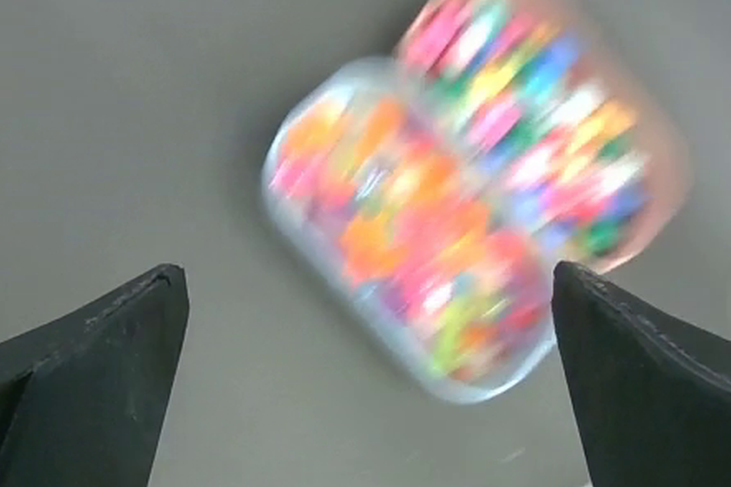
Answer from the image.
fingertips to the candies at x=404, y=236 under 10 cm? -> No.
